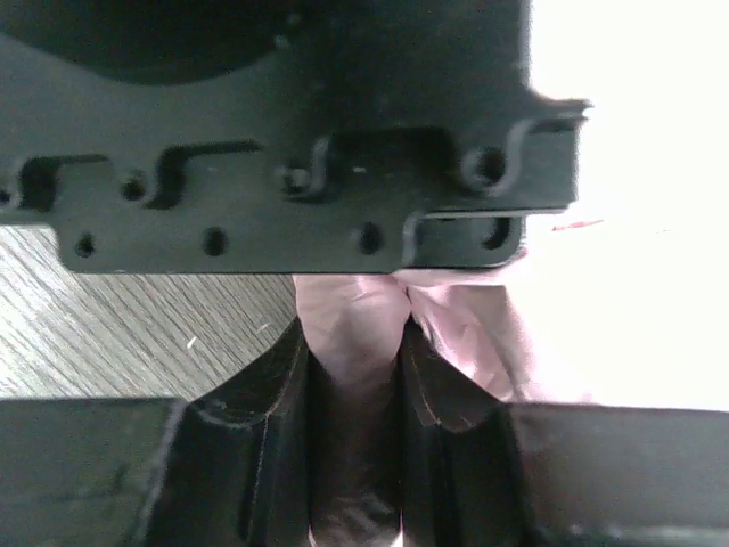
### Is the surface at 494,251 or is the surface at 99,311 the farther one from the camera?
Depth comparison of the surface at 494,251 and the surface at 99,311: the farther is the surface at 99,311.

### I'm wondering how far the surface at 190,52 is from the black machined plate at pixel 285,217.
Taking depth into account, the black machined plate at pixel 285,217 and the surface at 190,52 are 0.019 metres apart.

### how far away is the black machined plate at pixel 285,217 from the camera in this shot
Along the camera's viewing axis, the black machined plate at pixel 285,217 is 0.053 metres out.

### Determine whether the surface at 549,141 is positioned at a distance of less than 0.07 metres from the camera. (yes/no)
yes

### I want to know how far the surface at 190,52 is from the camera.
Seen from the camera, the surface at 190,52 lies at a depth of 0.043 metres.

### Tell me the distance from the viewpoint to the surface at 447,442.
The depth of the surface at 447,442 is 0.049 metres.

